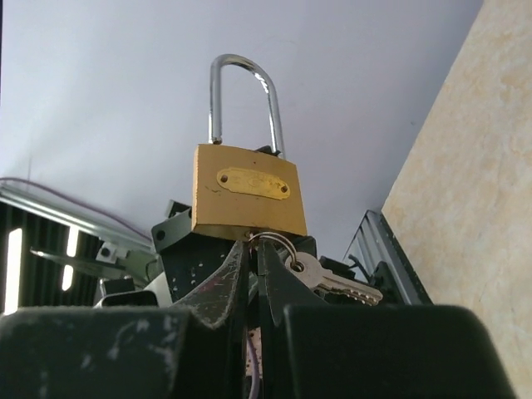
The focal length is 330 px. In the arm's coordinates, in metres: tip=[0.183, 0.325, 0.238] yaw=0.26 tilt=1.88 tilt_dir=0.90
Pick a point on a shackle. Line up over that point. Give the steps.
Shackle: at (224, 60)
Where the gripper would land: (257, 246)
Error right in the image ≈ 0.096 m (measured in the arm's xy plane; from this camera angle, the point appears left of the landing spot)
Error up in the image ≈ 0.044 m
Image right, in the arm's axes = (cos(yaw), sin(yaw)) = (cos(0.26), sin(0.26)) = (0.966, 0.257)
Image up, in the arm's axes = (-sin(yaw), cos(yaw)) = (-0.257, 0.966)
Move = error right × image right + error up × image up = 0.096 × (0.966, 0.257) + 0.044 × (-0.257, 0.966) = (0.081, 0.067) m
New position = tip + move = (0.183, 0.325) + (0.081, 0.067) = (0.264, 0.392) m
Distance to move = √(0.081² + 0.067²) = 0.105 m
Lined up already (within 0.02 m)? 0.105 ≥ 0.02, so no
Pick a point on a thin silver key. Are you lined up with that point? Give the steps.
Thin silver key: at (317, 278)
Where the gripper would land: (257, 246)
Error right in the image ≈ -0.005 m (measured in the arm's xy plane; from this camera angle, the point appears right of the landing spot)
Error up in the image ≈ 0.028 m (measured in the arm's xy plane; from this camera angle, the point appears below the landing spot)
Image right, in the arm's axes = (cos(yaw), sin(yaw)) = (cos(0.26), sin(0.26)) = (0.966, 0.257)
Image up, in the arm's axes = (-sin(yaw), cos(yaw)) = (-0.257, 0.966)
Move = error right × image right + error up × image up = -0.005 × (0.966, 0.257) + 0.028 × (-0.257, 0.966) = (-0.012, 0.026) m
New position = tip + move = (0.183, 0.325) + (-0.012, 0.026) = (0.171, 0.351) m
Distance to move = √((-0.012)² + 0.026²) = 0.029 m
Lined up (within 0.02 m)? 0.029 ≥ 0.02, so no
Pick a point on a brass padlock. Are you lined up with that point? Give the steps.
Brass padlock: at (246, 189)
Where the gripper would land: (257, 246)
Error right in the image ≈ 0.023 m (measured in the arm's xy plane; from this camera angle, the point appears left of the landing spot)
Error up in the image ≈ 0.003 m
Image right, in the arm's axes = (cos(yaw), sin(yaw)) = (cos(0.26), sin(0.26)) = (0.966, 0.257)
Image up, in the arm's axes = (-sin(yaw), cos(yaw)) = (-0.257, 0.966)
Move = error right × image right + error up × image up = 0.023 × (0.966, 0.257) + 0.003 × (-0.257, 0.966) = (0.021, 0.009) m
New position = tip + move = (0.183, 0.325) + (0.021, 0.009) = (0.204, 0.334) m
Distance to move = √(0.021² + 0.009²) = 0.023 m
Lined up (within 0.02 m)? 0.023 ≥ 0.02, so no
